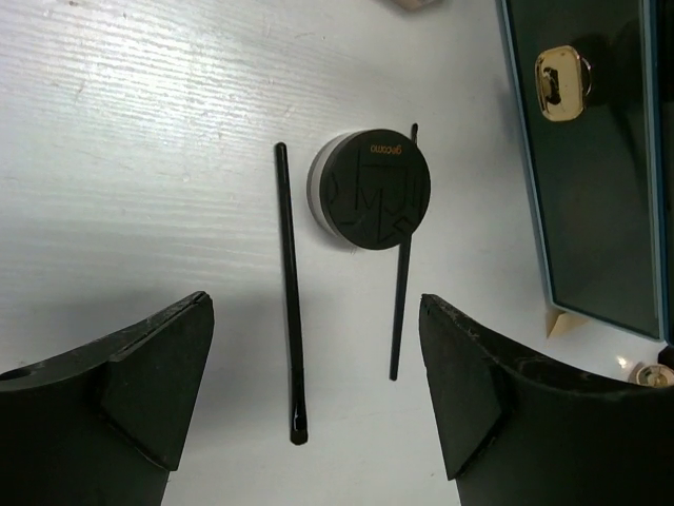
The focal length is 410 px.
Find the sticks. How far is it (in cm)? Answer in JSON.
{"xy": [288, 295], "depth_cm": 22.9}
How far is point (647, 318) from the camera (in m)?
0.253
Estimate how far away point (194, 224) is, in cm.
20.3
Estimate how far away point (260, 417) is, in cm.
24.0
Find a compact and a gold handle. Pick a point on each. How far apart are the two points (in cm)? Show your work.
Compact: pixel (369, 190), depth ≈ 21.0 cm
Gold handle: pixel (561, 74), depth ≈ 22.1 cm
Difference across the image ≈ 12.4 cm
Depth difference = 22.1 - 21.0 = 1.1 cm
Distance = √(difference across the image² + depth difference²) = √(12.4² + 1.1²) = 12.4 cm
